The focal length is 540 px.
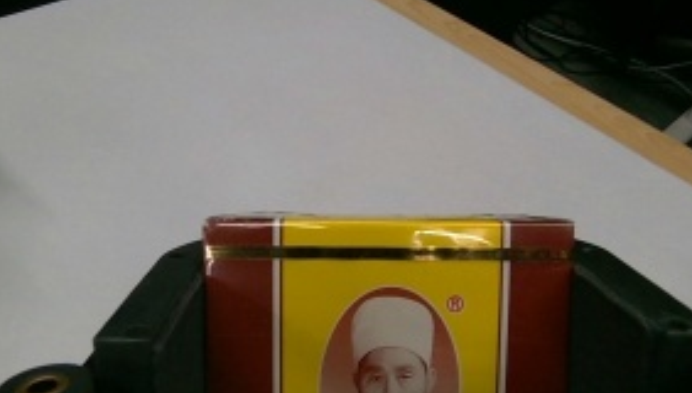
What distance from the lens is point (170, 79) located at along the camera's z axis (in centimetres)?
39.1

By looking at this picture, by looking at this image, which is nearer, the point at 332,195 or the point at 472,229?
the point at 472,229

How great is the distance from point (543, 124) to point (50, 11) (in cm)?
39.6

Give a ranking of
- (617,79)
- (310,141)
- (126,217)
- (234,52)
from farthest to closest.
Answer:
(617,79)
(234,52)
(310,141)
(126,217)

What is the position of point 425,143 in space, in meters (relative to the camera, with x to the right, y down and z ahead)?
(0.055, -0.036, 0.376)

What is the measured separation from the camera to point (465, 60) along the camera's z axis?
1.482 feet

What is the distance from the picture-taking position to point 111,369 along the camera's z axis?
5.9cm

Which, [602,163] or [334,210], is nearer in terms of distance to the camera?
[334,210]

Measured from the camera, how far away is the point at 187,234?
11.82 inches

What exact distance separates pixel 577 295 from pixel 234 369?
4.8cm

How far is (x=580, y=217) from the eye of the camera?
346 millimetres

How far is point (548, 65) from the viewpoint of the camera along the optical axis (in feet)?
5.49

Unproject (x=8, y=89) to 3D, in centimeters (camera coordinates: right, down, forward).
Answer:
(-23.0, -7.3, 36.3)

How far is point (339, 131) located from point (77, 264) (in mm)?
187

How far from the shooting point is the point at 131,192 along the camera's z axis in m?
0.32

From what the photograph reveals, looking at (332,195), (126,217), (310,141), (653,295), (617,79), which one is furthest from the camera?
(617,79)

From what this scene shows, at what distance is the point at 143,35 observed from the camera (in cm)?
42.3

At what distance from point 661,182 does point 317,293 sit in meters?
0.38

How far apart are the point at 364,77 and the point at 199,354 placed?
368mm

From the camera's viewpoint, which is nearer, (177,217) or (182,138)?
(177,217)

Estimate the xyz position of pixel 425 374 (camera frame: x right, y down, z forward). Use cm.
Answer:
(1.1, 2.4, 7.2)

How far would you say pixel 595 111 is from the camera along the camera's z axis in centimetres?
45.9

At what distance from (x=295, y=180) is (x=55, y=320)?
0.16 m
